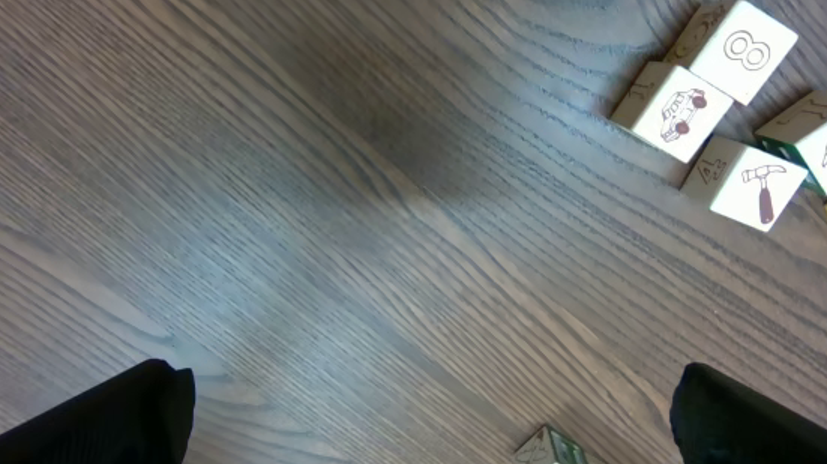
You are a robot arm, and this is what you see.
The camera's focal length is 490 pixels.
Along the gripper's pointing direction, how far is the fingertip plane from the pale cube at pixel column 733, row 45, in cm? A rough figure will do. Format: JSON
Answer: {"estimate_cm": 13}
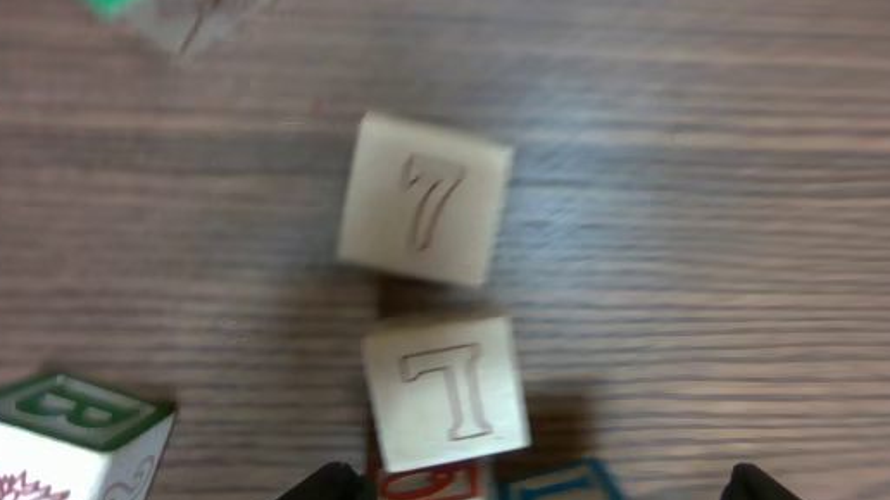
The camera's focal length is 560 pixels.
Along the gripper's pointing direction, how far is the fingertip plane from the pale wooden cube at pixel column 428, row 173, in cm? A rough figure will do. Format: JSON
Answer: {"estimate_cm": 4}
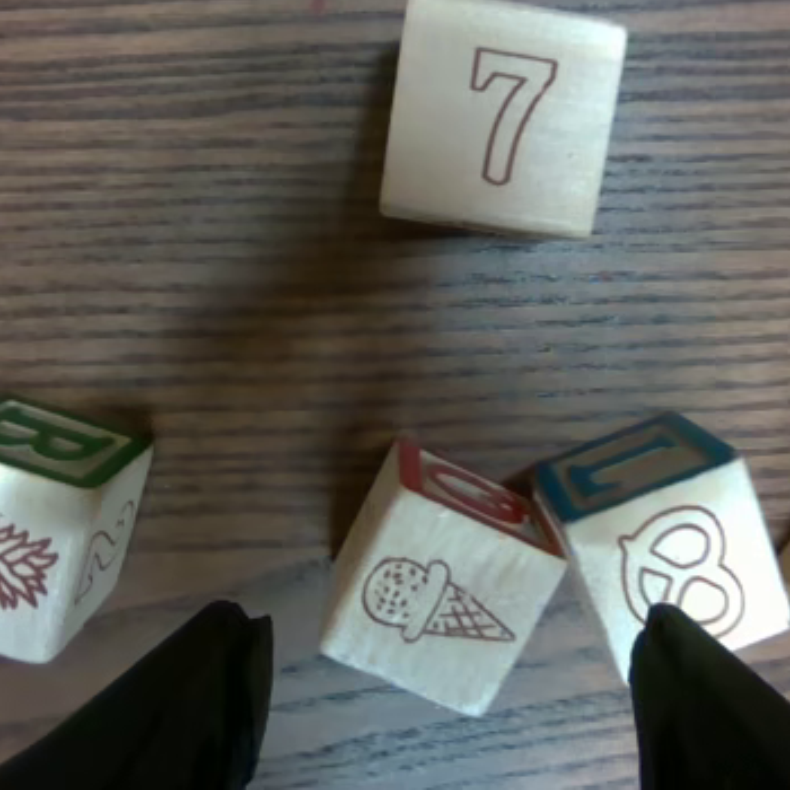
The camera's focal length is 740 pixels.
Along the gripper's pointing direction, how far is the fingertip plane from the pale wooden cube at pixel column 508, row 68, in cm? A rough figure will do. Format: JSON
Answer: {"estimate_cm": 4}
